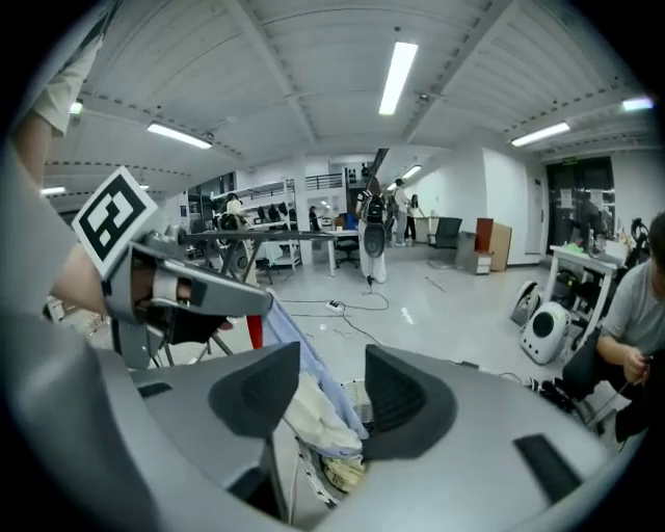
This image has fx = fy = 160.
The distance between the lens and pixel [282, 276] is 284 cm.
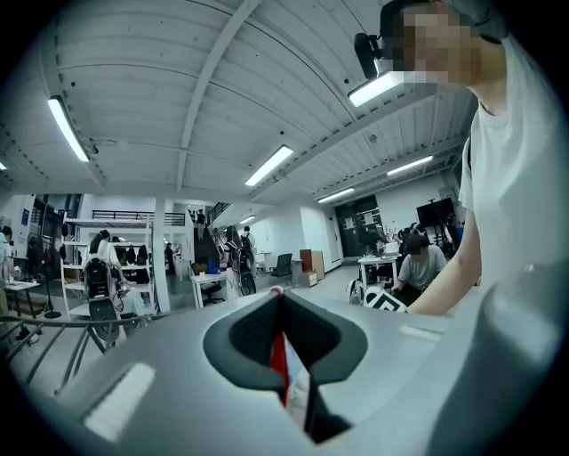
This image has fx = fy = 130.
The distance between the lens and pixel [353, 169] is 318 cm.
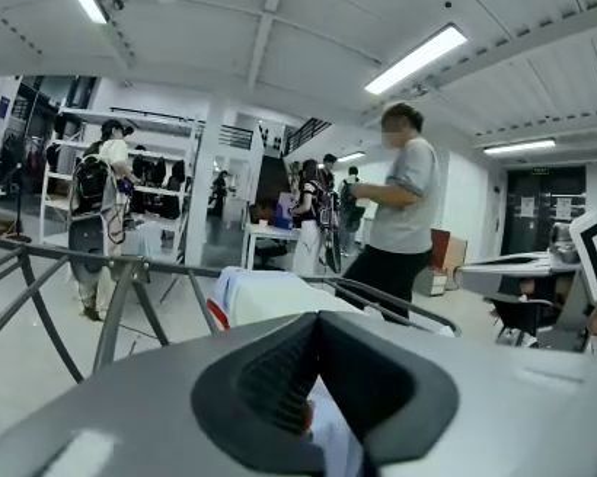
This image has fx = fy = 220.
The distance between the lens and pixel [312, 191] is 220 cm.
